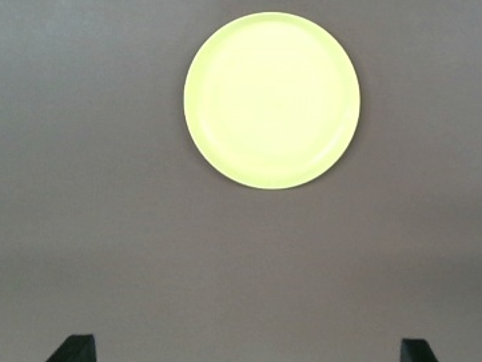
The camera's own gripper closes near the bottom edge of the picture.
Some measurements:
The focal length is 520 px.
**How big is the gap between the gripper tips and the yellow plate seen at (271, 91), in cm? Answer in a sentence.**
The separation between the fingertips and the yellow plate seen at (271, 91) measures 41.0 centimeters.

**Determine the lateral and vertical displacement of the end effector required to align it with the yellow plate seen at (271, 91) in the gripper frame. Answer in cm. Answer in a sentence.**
To center the yellow plate seen at (271, 91) on the tool axis, the gripper moves 0.3 centimeters to the left and 9.1 centimeters up.

